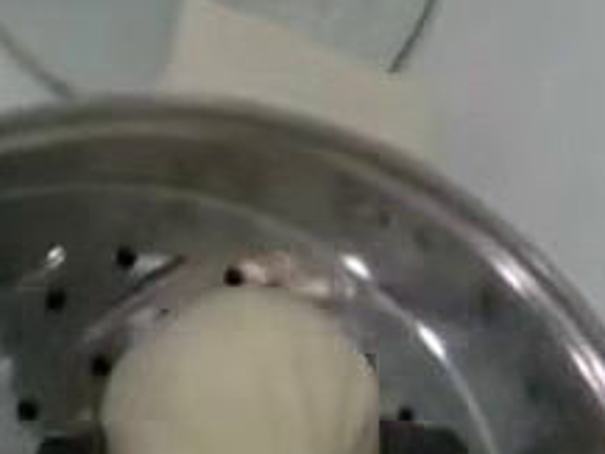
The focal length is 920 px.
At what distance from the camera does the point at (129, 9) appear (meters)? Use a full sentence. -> The point at (129, 9) appears at a camera distance of 0.437 meters.
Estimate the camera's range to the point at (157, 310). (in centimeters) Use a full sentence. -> The point at (157, 310) has a depth from the camera of 27.7 centimeters.
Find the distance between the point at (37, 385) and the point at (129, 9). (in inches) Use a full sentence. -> The actual distance between the point at (37, 385) and the point at (129, 9) is close to 9.2 inches.
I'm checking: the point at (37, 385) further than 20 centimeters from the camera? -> yes
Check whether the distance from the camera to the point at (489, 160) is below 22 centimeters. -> no
